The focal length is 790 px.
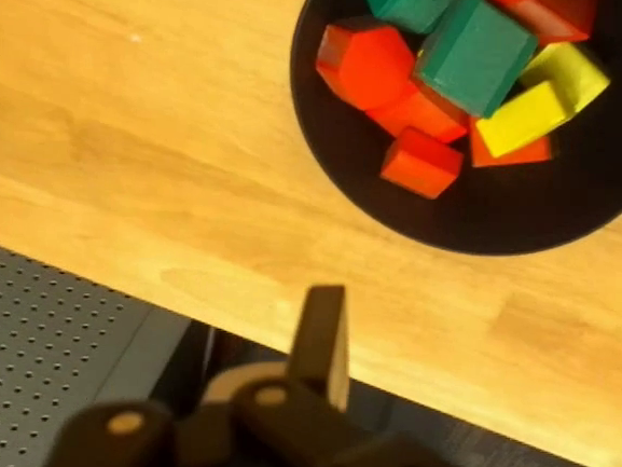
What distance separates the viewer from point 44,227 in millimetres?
569

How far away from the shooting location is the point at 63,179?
1.761 ft

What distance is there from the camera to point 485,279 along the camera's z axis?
47.8 cm

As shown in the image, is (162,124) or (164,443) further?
(162,124)

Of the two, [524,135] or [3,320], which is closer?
[524,135]

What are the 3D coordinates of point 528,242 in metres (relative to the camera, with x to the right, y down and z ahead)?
(0.109, 0.004, 0.388)

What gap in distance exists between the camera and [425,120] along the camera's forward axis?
38.8 cm

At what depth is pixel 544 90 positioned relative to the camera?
0.349 meters

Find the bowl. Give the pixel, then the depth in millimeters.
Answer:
[618, 125], 367 millimeters

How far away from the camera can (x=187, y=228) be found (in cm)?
53.0

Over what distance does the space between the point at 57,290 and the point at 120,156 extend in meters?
0.750

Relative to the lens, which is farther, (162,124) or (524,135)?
(162,124)

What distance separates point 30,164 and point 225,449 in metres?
0.465

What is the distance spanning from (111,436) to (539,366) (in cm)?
44.1

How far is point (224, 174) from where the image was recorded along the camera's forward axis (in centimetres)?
49.2

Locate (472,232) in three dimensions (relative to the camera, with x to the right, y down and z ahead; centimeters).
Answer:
(8.4, -0.1, 40.5)

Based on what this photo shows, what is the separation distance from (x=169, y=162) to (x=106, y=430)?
40.3 cm

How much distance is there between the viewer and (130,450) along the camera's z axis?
4.06 inches
